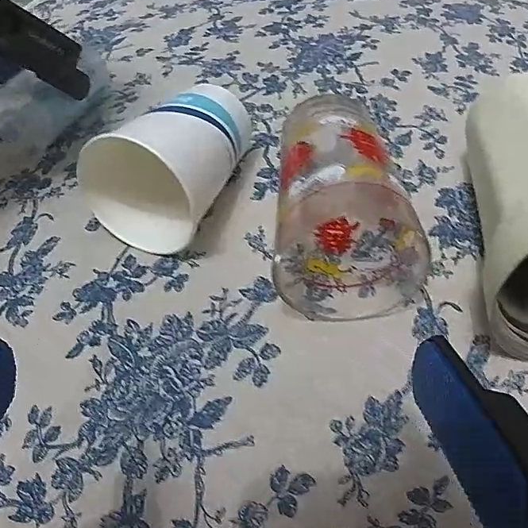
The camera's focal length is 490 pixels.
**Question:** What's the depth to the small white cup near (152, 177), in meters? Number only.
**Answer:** 0.233

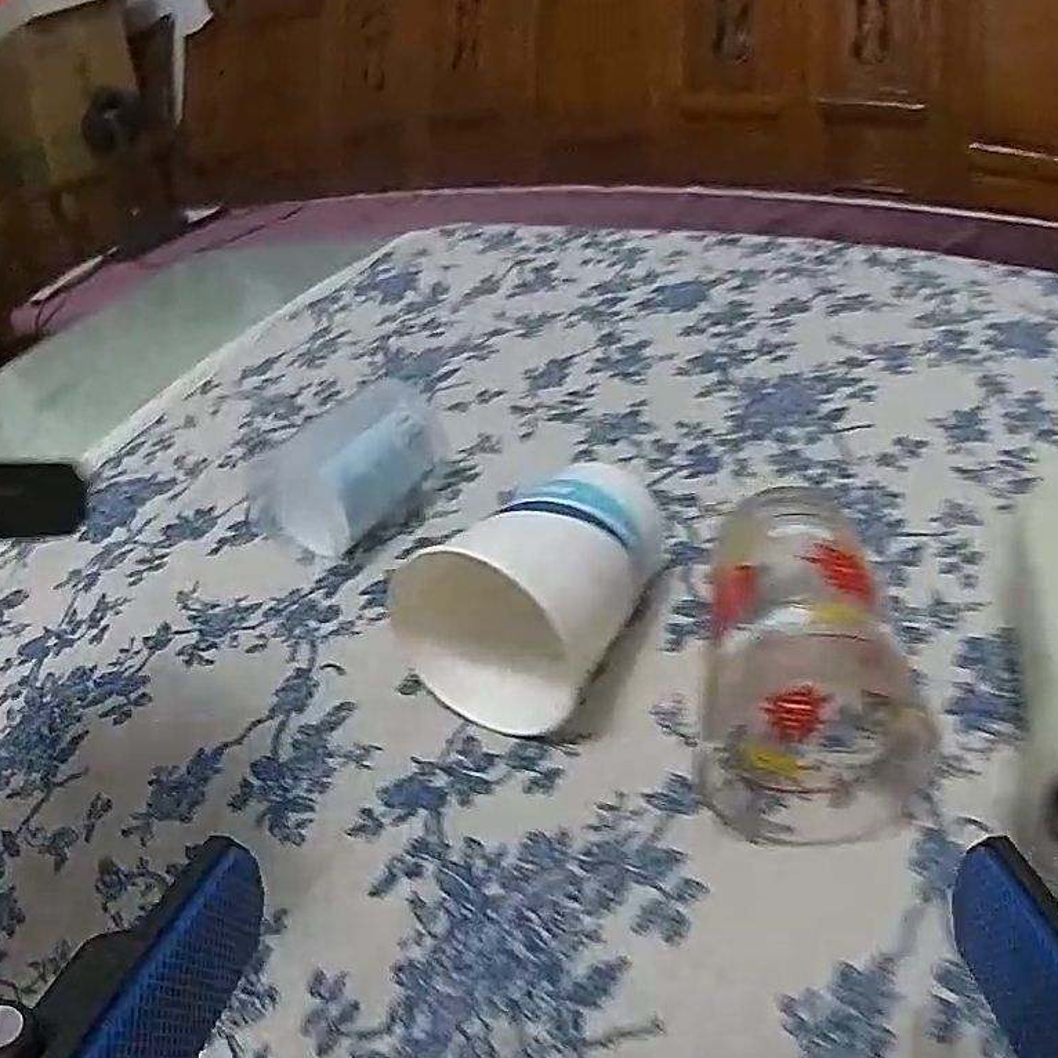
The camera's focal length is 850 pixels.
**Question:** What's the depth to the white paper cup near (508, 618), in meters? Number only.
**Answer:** 0.259

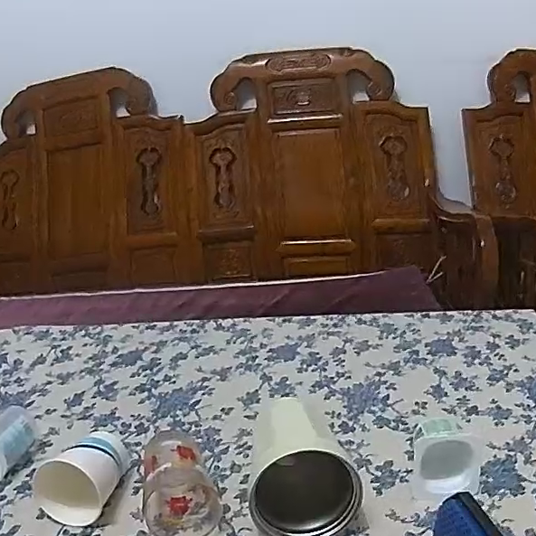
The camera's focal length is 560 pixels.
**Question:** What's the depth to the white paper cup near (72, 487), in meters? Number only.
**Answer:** 0.478

